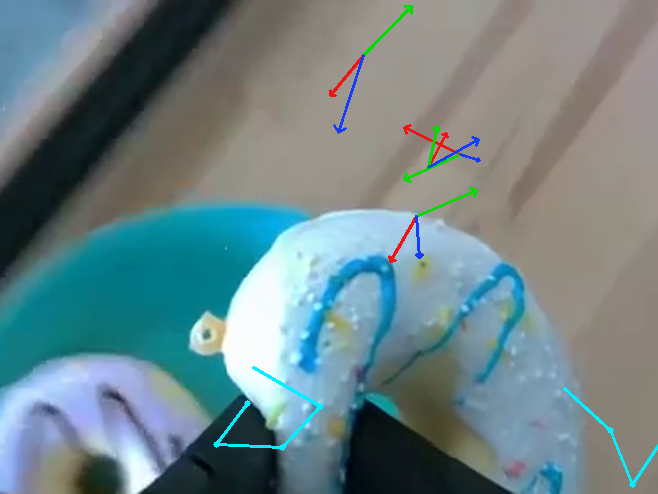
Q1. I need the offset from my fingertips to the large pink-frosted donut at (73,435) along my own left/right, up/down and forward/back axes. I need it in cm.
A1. The fingertips need to go 7 centimeters left, 4 centimeters down and 5 centimeters forward.

